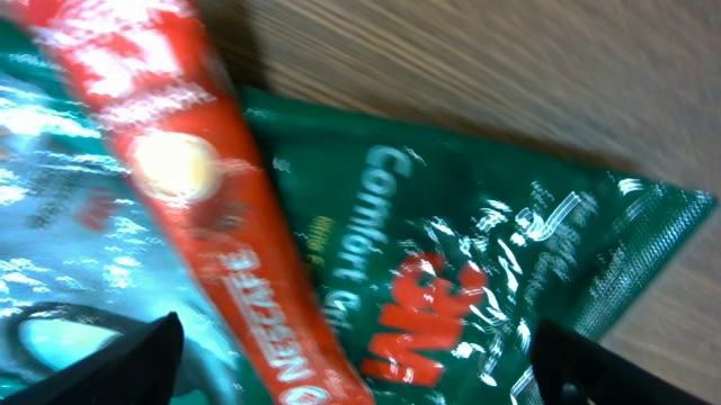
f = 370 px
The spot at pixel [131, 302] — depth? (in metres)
0.115 metres

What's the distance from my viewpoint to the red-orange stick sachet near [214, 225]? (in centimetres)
9.8 centimetres

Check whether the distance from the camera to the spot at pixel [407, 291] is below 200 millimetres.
yes

